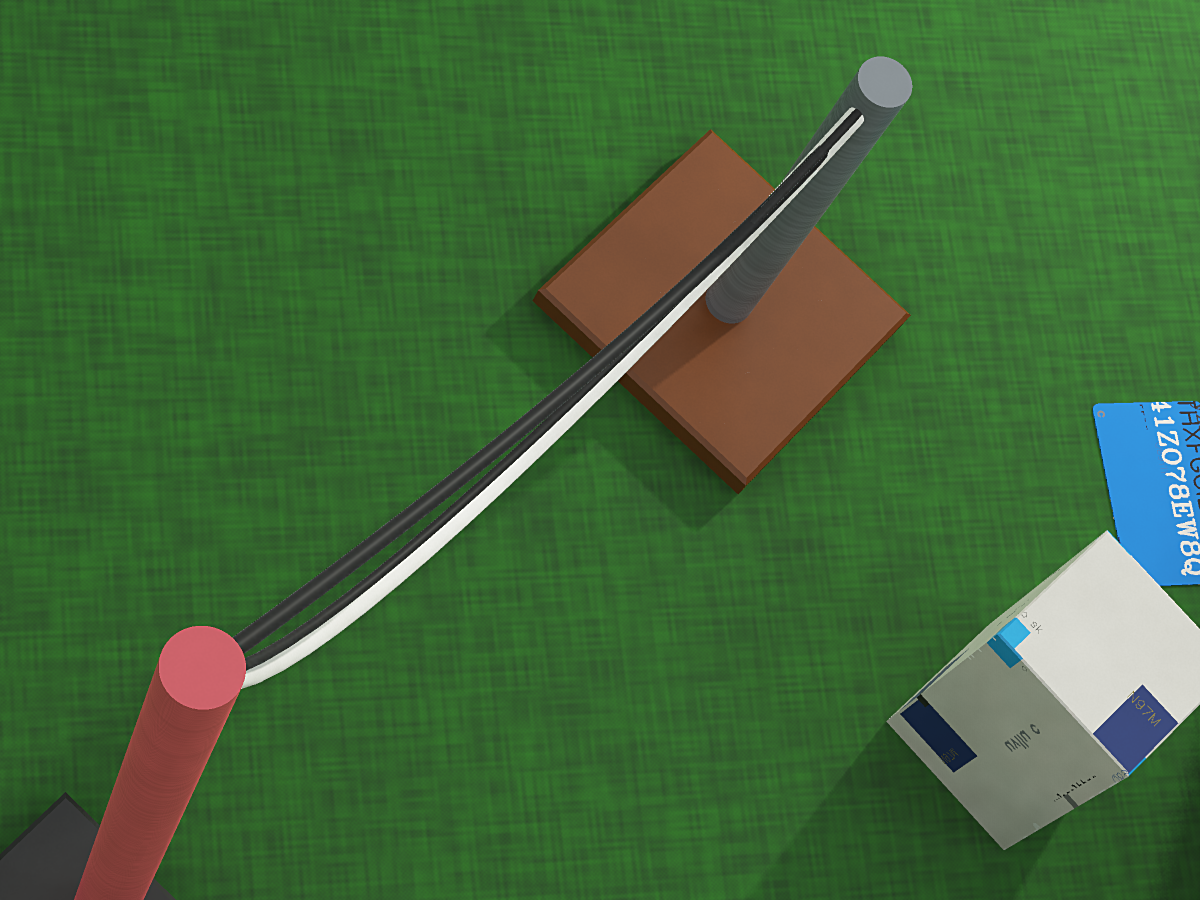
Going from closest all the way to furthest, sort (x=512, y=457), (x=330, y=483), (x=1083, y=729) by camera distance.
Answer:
1. (x=512, y=457)
2. (x=1083, y=729)
3. (x=330, y=483)

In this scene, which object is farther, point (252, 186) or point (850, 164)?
point (252, 186)

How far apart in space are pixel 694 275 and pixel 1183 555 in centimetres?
33.4

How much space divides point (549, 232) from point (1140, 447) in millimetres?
281

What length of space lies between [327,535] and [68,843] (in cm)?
16.7

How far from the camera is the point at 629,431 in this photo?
1.164m

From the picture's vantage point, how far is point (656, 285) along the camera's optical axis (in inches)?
46.29

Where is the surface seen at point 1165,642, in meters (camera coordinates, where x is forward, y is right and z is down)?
(1.050, 0.216, 0.074)

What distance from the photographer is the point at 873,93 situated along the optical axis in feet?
3.282

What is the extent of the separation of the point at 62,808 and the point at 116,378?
184mm

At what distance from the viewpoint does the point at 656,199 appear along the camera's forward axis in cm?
119.1

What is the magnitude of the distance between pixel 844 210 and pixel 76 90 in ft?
1.118

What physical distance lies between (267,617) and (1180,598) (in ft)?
1.835

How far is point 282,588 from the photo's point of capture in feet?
3.613

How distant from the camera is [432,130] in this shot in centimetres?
119.3

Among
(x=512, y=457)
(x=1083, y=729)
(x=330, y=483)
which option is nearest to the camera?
(x=512, y=457)

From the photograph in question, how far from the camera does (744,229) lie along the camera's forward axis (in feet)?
3.284

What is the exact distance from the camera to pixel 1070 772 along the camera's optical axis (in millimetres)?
1057

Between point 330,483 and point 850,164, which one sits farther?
point 330,483

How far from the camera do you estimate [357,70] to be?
119.4cm

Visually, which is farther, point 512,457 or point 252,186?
point 252,186

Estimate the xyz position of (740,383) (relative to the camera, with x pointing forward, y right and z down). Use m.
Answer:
(1.169, 0.060, -0.028)

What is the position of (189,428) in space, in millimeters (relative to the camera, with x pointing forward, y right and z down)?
(1116, -167, -9)
